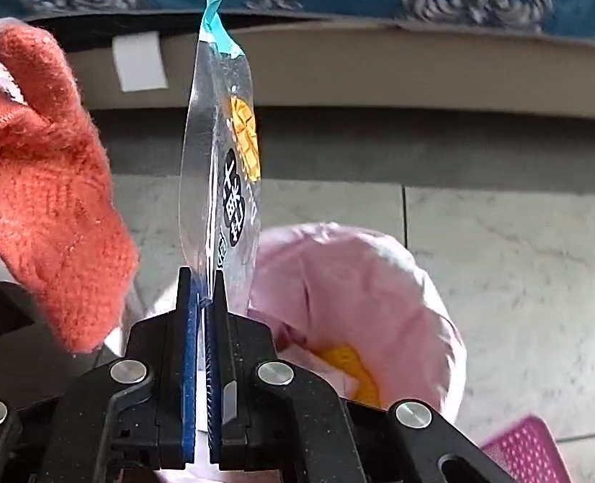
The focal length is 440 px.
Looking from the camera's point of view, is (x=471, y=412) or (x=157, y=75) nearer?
(x=471, y=412)

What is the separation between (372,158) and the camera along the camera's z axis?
0.82m

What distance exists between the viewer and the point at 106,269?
0.507 feet

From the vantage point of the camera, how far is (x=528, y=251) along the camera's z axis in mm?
686

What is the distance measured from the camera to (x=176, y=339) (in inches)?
3.66

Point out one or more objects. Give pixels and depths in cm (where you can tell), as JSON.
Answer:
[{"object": "clear snack wrapper", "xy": [230, 176]}, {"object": "pink-lined bin", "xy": [374, 299], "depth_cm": 42.0}]

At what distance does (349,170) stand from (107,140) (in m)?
0.53

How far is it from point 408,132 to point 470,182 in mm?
167

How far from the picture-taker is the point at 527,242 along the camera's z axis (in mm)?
697

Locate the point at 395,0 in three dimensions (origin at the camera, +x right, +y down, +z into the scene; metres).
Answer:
(0.142, -0.305, 0.514)

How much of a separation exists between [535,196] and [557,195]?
52 millimetres

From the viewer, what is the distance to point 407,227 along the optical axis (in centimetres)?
73.4

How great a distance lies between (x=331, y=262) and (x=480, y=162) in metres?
0.53

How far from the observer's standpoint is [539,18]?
0.50m

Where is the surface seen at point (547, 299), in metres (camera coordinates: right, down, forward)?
(0.407, 0.105, 0.634)

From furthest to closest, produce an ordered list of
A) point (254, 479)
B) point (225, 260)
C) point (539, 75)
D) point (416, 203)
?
1. point (416, 203)
2. point (539, 75)
3. point (254, 479)
4. point (225, 260)

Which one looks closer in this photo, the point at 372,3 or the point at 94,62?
the point at 372,3

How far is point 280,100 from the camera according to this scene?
0.71 m
